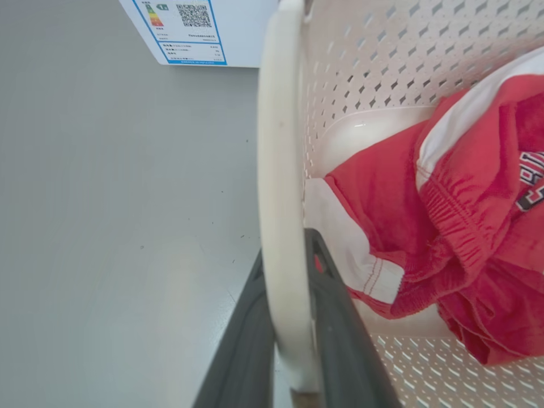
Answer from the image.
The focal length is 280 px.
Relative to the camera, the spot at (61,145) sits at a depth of 24 cm.
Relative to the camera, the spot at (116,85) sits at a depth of 24 cm.
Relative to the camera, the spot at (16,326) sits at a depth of 23 cm.
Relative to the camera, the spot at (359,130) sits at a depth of 20 cm.
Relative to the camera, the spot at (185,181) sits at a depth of 23 cm.
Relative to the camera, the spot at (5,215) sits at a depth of 24 cm.
